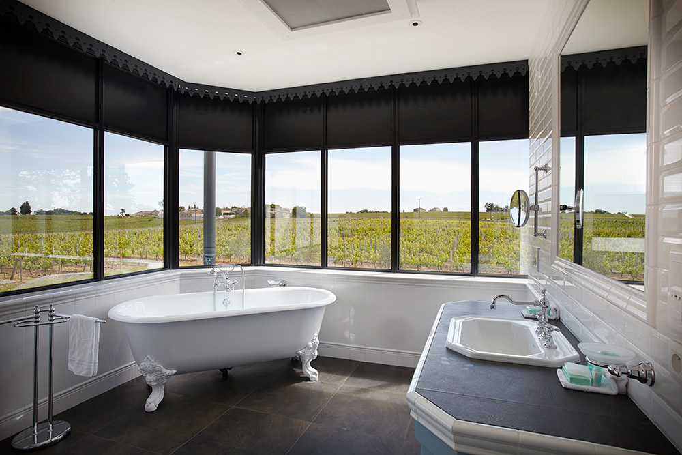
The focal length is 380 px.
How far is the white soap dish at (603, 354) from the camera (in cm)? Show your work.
Edges: (578, 348), (635, 356)
Actual size ≈ 17.5 cm
Size in the image = √((635 - 578)² + (356 - 348)²) = 58 px
Distance = focal length · actual size / size in the image = 380 · 17.5 / 58 = 114.7 cm
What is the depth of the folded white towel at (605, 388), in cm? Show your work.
Edges: (557, 375), (627, 384)
Actual size ≈ 23.3 cm
Size in the image = √((627 - 557)² + (384 - 375)²) = 71 px
Distance = focal length · actual size / size in the image = 380 · 23.3 / 71 = 124.7 cm
